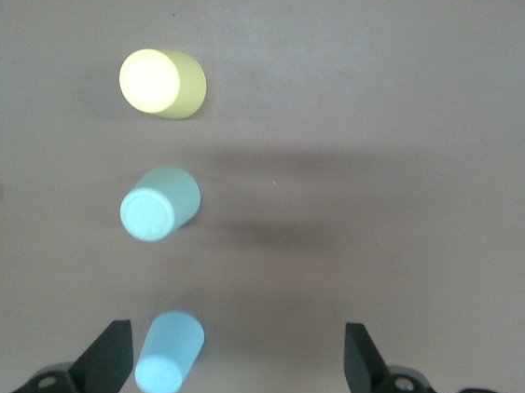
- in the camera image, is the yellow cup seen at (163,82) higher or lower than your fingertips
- The yellow cup seen at (163,82) is higher in the camera image.
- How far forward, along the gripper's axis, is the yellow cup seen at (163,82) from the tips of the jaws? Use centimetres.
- Estimated 18.3 centimetres.
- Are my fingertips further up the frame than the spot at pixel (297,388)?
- Yes.
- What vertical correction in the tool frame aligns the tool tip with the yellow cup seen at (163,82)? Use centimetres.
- Shift 14.7 centimetres up to line up.
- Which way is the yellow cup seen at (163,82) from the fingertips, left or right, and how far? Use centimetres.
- Around 8.1 centimetres to the left.
